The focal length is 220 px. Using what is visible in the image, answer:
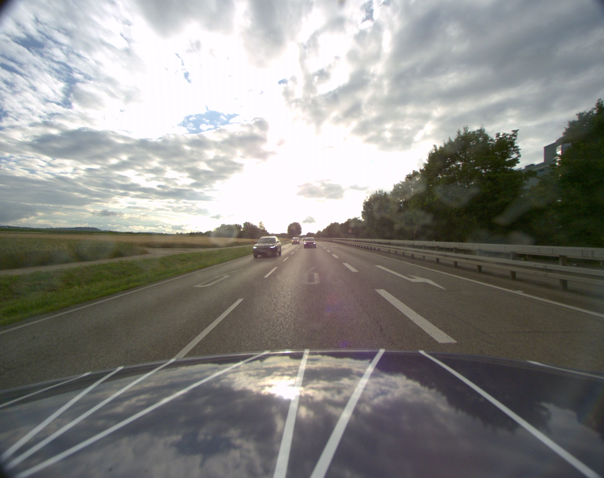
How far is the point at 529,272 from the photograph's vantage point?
5700mm

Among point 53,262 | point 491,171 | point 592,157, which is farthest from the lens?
point 491,171

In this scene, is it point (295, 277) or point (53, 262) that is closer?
point (295, 277)

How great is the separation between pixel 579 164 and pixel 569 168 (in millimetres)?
914

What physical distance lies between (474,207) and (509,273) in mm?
19652

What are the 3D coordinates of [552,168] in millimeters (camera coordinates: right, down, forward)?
(17837, -5006, 15325)

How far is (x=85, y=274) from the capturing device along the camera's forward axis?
1028cm

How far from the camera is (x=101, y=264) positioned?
13.8 metres

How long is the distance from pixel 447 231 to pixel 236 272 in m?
30.0

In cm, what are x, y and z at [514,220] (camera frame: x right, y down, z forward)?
(1992, -176, 2026)

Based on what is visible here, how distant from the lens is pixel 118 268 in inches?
470

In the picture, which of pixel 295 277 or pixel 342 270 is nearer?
pixel 295 277

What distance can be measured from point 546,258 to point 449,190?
22759 mm

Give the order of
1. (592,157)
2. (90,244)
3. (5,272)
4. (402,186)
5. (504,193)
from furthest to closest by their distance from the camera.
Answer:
(402,186) → (504,193) → (90,244) → (592,157) → (5,272)

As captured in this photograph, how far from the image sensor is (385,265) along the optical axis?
1184 cm

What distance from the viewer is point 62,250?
14493 mm

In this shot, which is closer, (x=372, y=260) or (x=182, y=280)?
(x=182, y=280)

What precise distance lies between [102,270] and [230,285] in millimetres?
7773

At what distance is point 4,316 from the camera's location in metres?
5.54

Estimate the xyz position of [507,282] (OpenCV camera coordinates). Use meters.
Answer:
(6.56, 1.38, 6.92)

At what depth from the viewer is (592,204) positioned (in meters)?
13.5

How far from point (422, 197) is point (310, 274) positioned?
26.5 meters

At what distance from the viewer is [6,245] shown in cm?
1504
